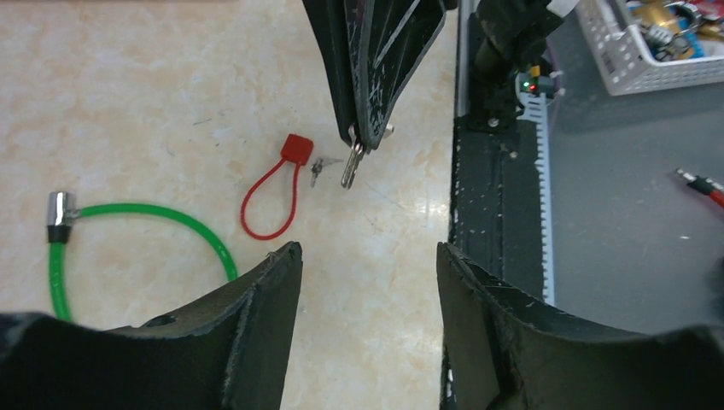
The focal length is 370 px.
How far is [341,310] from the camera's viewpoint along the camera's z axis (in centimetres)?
42.7

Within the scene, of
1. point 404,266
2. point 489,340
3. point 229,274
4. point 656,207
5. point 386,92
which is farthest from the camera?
point 656,207

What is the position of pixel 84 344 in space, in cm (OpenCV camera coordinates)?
(-3.1, 1.5, 4.0)

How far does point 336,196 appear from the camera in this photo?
18.29 inches

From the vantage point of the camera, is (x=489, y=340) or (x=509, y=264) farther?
(x=509, y=264)

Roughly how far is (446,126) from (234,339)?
0.472 metres

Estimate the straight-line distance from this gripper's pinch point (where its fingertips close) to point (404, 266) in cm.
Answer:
30.7

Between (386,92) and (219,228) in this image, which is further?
(219,228)

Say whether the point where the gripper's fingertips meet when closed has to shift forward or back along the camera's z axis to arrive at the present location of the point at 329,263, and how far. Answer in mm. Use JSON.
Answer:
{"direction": "forward", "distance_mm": 291}

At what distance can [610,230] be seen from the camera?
1.579 ft

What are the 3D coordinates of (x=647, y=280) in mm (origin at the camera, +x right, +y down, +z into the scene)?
(358, 97, 467)

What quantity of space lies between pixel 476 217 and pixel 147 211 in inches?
15.77

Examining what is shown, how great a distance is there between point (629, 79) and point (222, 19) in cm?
57.6

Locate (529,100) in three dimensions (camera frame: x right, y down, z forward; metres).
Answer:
(0.232, -0.150, 0.526)

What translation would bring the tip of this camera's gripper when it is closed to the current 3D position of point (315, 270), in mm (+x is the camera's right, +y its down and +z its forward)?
(-62, 58, 287)

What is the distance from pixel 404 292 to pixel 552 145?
0.292 m

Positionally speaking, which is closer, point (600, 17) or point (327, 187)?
point (327, 187)

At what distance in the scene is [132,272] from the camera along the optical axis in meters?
0.417

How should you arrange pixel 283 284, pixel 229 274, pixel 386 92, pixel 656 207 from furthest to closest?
pixel 656 207 → pixel 229 274 → pixel 386 92 → pixel 283 284

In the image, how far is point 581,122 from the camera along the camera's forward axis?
0.524 meters

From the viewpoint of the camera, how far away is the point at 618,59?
51.0 cm

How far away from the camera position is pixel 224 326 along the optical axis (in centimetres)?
7.0

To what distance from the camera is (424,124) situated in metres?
0.505

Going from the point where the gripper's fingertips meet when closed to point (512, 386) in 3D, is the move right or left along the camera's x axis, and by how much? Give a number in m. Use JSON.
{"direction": "right", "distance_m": 0.028}

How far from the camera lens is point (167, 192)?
0.446 metres

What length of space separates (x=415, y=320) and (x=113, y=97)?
47.6 cm

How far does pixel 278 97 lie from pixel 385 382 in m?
0.379
